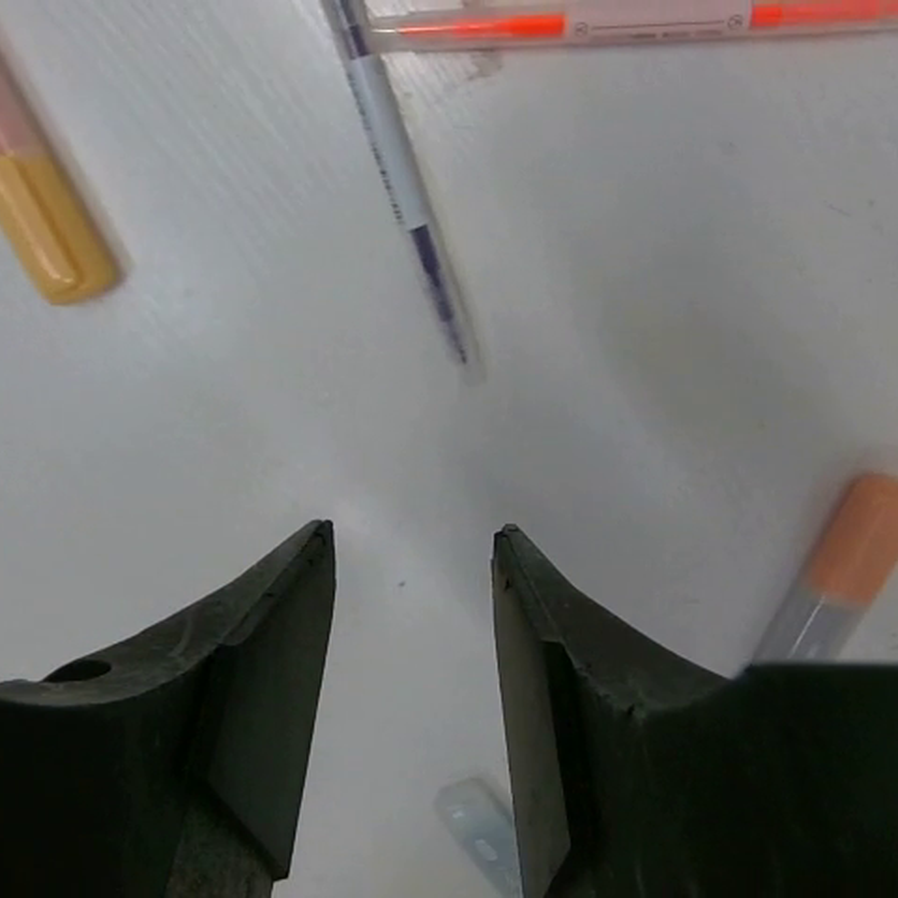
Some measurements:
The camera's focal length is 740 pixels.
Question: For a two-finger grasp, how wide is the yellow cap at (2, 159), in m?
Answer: ~0.023 m.

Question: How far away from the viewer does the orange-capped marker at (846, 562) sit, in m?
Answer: ~0.244 m.

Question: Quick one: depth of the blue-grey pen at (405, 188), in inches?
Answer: ~8.5 in.

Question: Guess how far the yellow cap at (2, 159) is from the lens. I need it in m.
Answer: ~0.212 m.

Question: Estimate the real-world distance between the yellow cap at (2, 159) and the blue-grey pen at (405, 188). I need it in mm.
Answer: ~118 mm.

